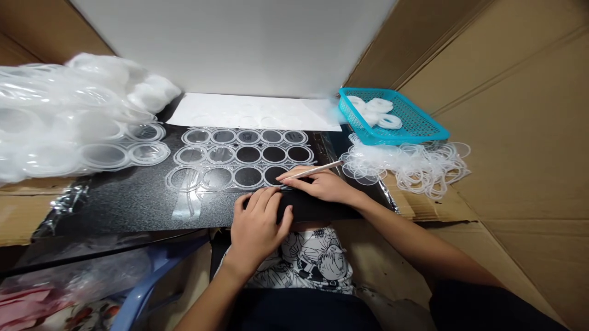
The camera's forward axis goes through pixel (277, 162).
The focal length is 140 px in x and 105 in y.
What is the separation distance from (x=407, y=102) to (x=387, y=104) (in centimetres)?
5.1

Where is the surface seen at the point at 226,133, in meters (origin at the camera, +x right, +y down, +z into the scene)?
(-0.132, -0.099, 0.373)

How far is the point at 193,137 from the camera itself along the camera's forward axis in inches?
14.09

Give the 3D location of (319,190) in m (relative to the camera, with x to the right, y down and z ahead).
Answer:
(0.075, 0.066, 0.254)

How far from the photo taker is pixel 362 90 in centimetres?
46.4

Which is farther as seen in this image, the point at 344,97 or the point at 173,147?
the point at 344,97

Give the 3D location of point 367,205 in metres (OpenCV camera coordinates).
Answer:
(0.153, 0.098, 0.243)

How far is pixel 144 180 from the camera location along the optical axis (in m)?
0.29

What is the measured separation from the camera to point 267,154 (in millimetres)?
349

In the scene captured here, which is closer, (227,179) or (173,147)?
(227,179)

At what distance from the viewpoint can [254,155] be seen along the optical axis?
34.3 centimetres

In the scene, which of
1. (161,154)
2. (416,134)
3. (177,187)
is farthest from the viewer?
(416,134)

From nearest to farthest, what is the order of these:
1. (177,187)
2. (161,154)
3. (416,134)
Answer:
1. (177,187)
2. (161,154)
3. (416,134)

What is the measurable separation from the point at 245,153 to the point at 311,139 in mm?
187

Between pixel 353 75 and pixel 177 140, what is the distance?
549mm

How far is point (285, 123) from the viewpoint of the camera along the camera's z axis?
1.373 feet

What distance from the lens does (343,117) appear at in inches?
18.11

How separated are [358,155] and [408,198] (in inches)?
6.29

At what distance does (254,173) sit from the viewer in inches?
12.41

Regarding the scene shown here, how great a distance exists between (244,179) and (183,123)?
0.26m

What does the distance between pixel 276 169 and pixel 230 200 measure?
13.0cm

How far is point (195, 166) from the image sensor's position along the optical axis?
0.31m

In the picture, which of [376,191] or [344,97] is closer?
[376,191]
